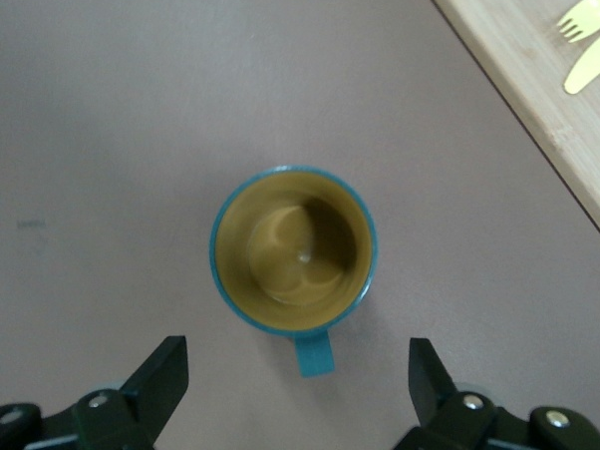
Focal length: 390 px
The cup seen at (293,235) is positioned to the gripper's left.
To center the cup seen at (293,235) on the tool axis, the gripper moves 1.1 cm to the left and 3.6 cm up.
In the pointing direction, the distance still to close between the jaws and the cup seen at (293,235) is 12.1 cm.
